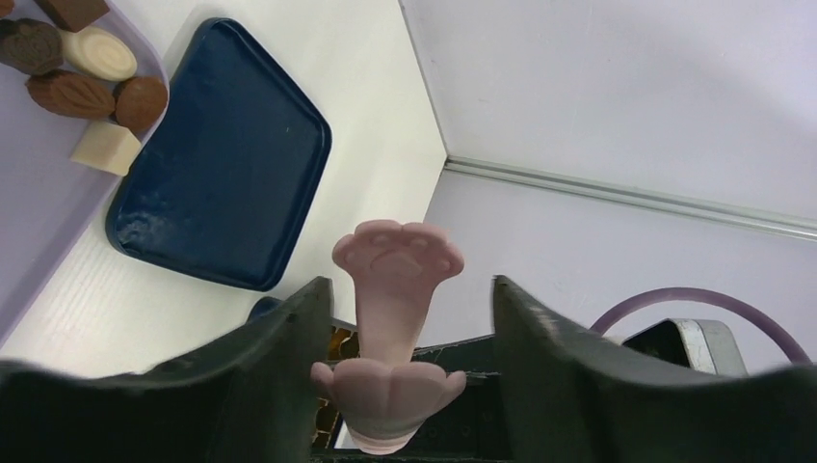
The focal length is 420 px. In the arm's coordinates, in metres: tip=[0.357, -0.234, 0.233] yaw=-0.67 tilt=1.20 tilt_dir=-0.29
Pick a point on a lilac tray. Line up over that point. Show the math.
Lilac tray: at (55, 190)
Spot straight below the gripper: (37, 190)
Offset right in the image ≈ 0.007 m
Offset up in the image ≈ -0.003 m
Image right, in the arm's axes = (cos(yaw), sin(yaw)) = (cos(-0.67), sin(-0.67)) = (0.784, -0.621)
Image up, in the arm's axes = (-sin(yaw), cos(yaw)) = (0.621, 0.784)
Move = offset right × image right + offset up × image up = 0.007 × (0.784, -0.621) + (-0.003) × (0.621, 0.784) = (0.004, -0.007) m
Target = tip + move = (0.357, -0.234) + (0.004, -0.007) = (0.361, -0.241) m
Length of the move = √(0.004² + (-0.007)²) = 0.008 m
Lined up before moving (within 0.02 m)? 0.008 < 0.02, so yes
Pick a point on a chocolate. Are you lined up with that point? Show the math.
Chocolate: at (66, 92)
Spot straight below the gripper: (37, 190)
Offset right in the image ≈ 0.024 m
Offset up in the image ≈ 0.048 m
Image right, in the arm's axes = (cos(yaw), sin(yaw)) = (cos(-0.67), sin(-0.67)) = (0.784, -0.621)
Image up, in the arm's axes = (-sin(yaw), cos(yaw)) = (0.621, 0.784)
Move = offset right × image right + offset up × image up = 0.024 × (0.784, -0.621) + 0.048 × (0.621, 0.784) = (0.049, 0.023) m
Target = tip + move = (0.357, -0.234) + (0.049, 0.023) = (0.406, -0.211) m
Length of the move = √(0.049² + 0.023²) = 0.054 m
Lined up (within 0.02 m)? 0.054 ≥ 0.02, so no
